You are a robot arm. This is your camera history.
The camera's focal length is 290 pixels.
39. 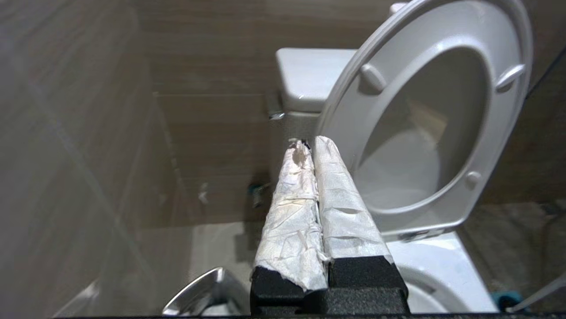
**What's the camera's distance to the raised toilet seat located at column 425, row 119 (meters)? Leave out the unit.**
0.469

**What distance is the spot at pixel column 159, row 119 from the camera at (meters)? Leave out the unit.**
0.731

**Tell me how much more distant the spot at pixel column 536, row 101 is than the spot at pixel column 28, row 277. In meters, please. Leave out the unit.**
0.573

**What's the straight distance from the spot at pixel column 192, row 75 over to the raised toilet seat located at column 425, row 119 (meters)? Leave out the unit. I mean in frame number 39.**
0.497

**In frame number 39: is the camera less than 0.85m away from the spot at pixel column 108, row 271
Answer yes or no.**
yes

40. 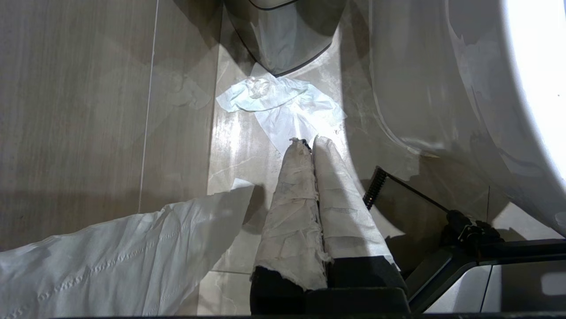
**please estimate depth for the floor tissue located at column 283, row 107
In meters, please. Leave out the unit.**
0.618

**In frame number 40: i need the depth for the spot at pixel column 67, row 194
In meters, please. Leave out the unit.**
0.242

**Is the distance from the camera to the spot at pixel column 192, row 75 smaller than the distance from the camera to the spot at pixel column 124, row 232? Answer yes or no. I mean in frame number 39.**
no

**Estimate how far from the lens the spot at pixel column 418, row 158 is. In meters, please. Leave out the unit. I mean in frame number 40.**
0.614

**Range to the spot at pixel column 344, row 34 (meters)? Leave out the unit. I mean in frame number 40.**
0.629

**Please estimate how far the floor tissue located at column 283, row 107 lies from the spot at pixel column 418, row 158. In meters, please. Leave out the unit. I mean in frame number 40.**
0.307

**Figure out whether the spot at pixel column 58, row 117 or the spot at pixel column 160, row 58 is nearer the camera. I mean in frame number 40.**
spot at pixel column 58, row 117

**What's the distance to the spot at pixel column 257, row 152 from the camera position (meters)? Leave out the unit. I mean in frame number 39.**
0.872

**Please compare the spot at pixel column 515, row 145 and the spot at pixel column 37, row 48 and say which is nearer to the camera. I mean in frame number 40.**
spot at pixel column 37, row 48

